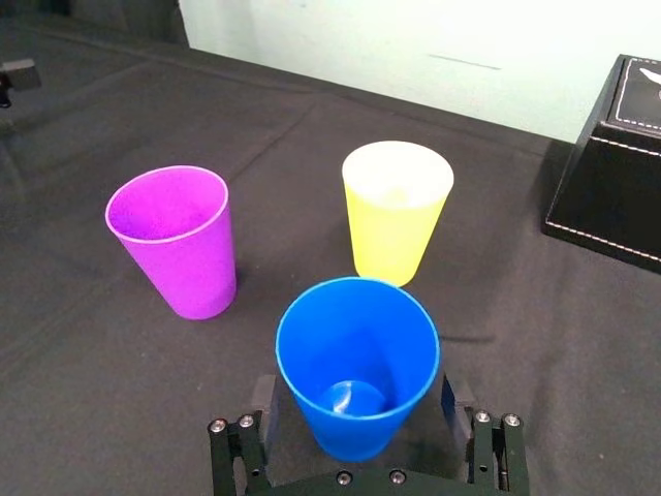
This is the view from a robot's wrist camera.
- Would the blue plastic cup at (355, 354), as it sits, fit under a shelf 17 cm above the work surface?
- yes
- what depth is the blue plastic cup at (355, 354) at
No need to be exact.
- About 22 cm.
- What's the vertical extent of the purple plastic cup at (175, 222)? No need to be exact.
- I'd say 8 cm.
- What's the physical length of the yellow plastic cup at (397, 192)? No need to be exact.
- Roughly 9 cm.
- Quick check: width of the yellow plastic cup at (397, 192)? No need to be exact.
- Roughly 6 cm.
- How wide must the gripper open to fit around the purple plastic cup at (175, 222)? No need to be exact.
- Close to 6 cm.
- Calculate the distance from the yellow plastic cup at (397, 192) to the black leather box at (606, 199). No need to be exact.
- It's about 14 cm.
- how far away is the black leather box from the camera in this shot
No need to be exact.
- That's 28 cm.
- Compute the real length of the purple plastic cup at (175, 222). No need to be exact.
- About 9 cm, I think.
